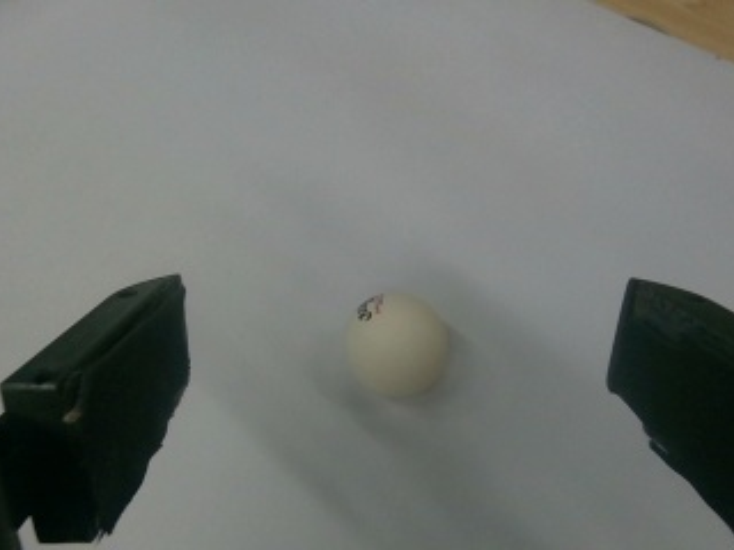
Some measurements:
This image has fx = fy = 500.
In camera coordinates, the spot at pixel 368,129 has a depth of 27.6 cm.
Of the two, the spot at pixel 526,397 and the spot at pixel 40,69, the farther is the spot at pixel 40,69.
The z-distance from the camera to the spot at pixel 159,170 is 25.9 cm.
